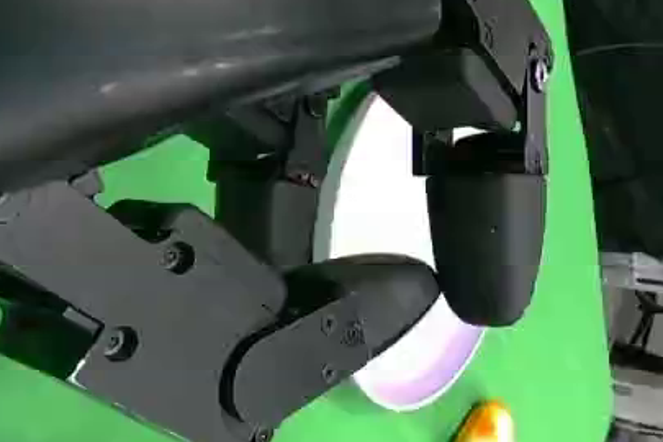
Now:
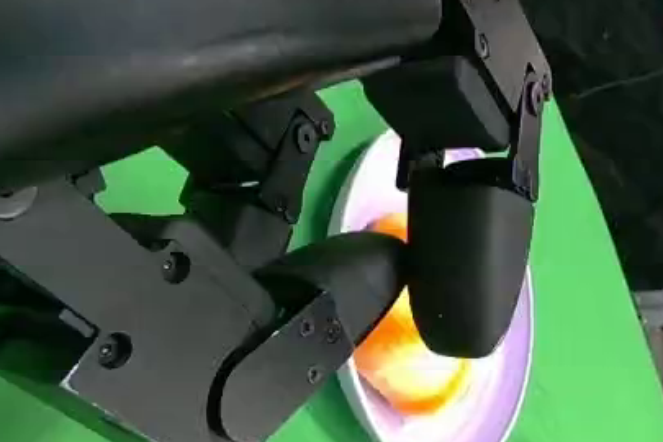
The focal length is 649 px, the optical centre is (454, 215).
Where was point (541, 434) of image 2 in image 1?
[488, 376]
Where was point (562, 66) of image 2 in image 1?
[583, 18]
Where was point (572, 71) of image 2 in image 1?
[592, 24]
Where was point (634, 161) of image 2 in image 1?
[631, 125]
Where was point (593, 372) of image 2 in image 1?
[548, 325]
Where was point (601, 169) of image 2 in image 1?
[597, 127]
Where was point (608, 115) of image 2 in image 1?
[616, 75]
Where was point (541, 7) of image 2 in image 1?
out of view
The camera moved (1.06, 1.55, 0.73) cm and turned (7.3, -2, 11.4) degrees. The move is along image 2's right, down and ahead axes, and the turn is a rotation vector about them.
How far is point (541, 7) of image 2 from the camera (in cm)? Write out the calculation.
In image 1: out of view, so can't triangulate
Depth ≈ 89.3 cm
